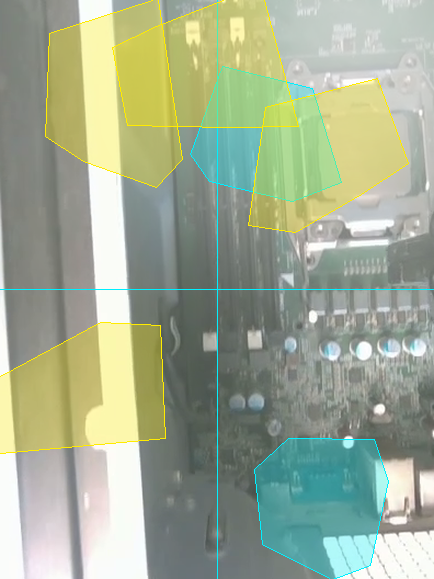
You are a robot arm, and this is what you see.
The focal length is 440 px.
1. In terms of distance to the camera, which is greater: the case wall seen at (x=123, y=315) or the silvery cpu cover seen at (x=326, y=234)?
The silvery cpu cover.
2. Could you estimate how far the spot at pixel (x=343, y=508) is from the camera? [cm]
19.5 centimetres.
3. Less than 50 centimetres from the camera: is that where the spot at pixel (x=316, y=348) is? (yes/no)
Yes.
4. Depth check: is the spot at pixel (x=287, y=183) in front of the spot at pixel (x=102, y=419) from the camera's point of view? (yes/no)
No.
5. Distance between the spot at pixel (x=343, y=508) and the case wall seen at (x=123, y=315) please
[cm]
17.6 centimetres.
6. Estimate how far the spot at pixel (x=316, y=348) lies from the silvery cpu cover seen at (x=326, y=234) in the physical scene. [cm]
5.6 centimetres.
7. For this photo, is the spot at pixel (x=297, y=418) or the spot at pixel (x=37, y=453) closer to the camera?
The spot at pixel (x=37, y=453).
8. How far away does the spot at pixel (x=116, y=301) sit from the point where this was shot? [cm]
6.7 centimetres.
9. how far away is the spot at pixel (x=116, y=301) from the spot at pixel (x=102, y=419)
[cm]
1.8 centimetres.
